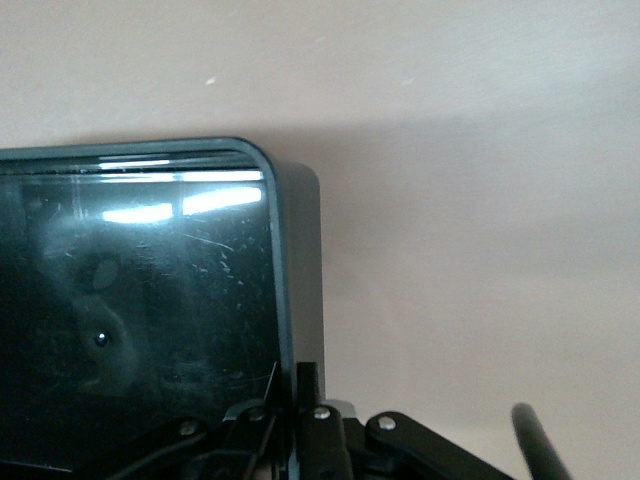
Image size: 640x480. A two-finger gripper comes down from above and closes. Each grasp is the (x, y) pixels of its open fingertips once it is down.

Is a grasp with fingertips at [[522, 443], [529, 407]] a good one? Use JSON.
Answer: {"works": true}

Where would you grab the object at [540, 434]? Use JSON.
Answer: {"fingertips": [[488, 423], [566, 429]]}

